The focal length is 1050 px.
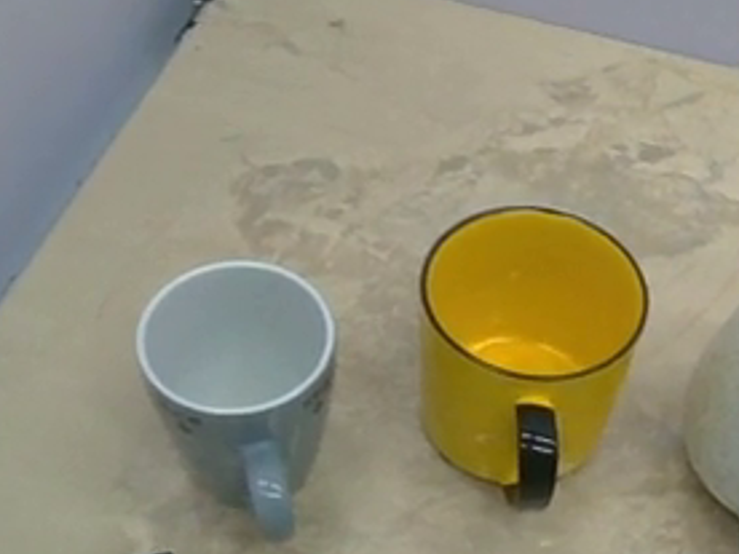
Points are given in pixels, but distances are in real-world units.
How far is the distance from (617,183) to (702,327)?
0.346 ft

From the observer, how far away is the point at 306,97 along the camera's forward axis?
0.609 metres

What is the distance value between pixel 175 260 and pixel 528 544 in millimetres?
222

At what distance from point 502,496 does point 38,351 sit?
0.707ft

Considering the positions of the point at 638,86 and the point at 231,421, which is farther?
the point at 638,86

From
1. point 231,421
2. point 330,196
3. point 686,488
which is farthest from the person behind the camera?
point 330,196

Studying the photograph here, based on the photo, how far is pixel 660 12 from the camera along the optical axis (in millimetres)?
631

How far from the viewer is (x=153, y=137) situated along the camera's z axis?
586 millimetres

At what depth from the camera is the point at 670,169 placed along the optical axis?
574 millimetres

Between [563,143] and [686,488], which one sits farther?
[563,143]

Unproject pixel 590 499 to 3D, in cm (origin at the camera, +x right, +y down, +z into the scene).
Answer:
(9.4, 9.5, 43.5)

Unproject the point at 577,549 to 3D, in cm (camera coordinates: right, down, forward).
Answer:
(8.6, 11.3, 41.8)

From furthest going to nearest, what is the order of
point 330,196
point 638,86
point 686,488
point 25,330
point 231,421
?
point 638,86 > point 330,196 > point 25,330 > point 686,488 > point 231,421

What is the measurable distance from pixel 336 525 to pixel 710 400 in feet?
0.529

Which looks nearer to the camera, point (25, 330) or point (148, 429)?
point (148, 429)

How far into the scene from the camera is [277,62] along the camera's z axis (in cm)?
63.0

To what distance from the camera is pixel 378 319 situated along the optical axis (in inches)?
19.77

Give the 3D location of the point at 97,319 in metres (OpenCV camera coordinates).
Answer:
(-0.122, 0.021, 0.502)

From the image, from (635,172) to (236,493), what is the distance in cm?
29.2

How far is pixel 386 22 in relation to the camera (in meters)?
0.657

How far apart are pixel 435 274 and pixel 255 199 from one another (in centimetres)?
16.8

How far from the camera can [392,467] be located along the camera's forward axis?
1.466ft

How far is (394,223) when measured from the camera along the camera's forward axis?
0.544 m
